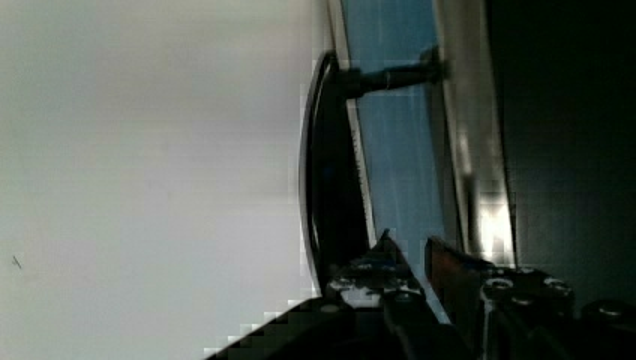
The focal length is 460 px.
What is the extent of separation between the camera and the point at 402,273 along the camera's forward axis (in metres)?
0.134

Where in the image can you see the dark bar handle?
[330,186]

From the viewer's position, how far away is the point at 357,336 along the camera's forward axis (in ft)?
0.348

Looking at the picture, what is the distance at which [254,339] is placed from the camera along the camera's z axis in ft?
0.304

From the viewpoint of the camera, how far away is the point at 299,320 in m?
0.100

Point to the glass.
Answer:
(398,150)

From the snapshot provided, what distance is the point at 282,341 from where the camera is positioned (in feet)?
0.298
